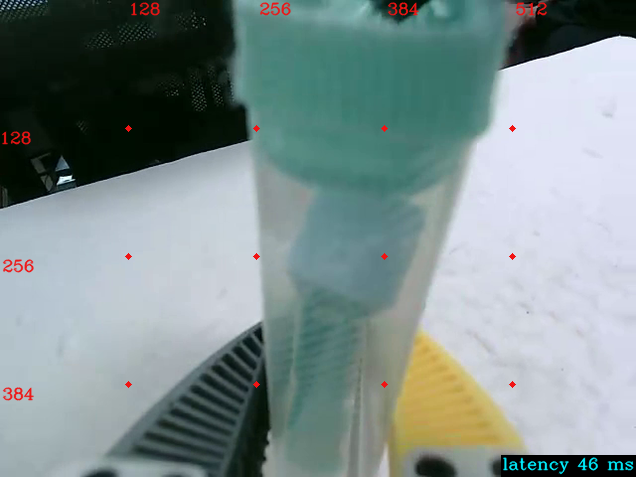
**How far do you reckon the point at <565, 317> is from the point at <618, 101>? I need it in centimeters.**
33.7 centimetres.

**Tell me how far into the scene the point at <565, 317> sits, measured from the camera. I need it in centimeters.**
28.6 centimetres.

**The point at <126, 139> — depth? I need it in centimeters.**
62.3 centimetres.

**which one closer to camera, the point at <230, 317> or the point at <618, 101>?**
The point at <230, 317>.

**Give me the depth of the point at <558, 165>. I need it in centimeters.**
41.6 centimetres.

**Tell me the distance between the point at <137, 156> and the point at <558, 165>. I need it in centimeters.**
53.4 centimetres.

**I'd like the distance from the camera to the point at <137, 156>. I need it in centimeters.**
64.2 centimetres.

